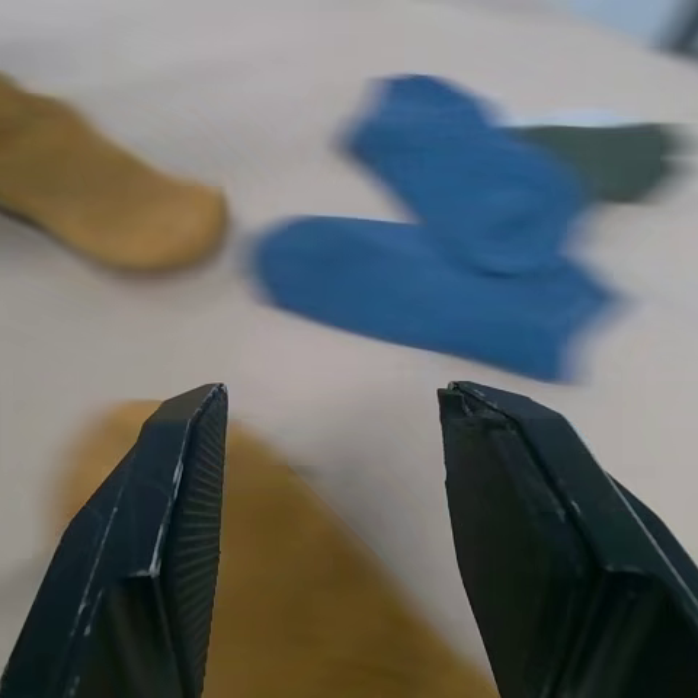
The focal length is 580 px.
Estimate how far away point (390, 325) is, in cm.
23.6
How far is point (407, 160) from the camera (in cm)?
30.9
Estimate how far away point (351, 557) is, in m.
0.146
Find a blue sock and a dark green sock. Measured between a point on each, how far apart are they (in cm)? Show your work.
Blue sock: pixel (364, 277), depth: about 24.5 cm
Dark green sock: pixel (642, 153), depth: about 32.0 cm
Gap across the image: about 18.8 cm
Depth gap = 32.0 - 24.5 = 7.5 cm
Straight-line distance = sqrt(gap across the image^2 + depth gap^2) = sqrt(18.8^2 + 7.5^2) = 20.2 cm
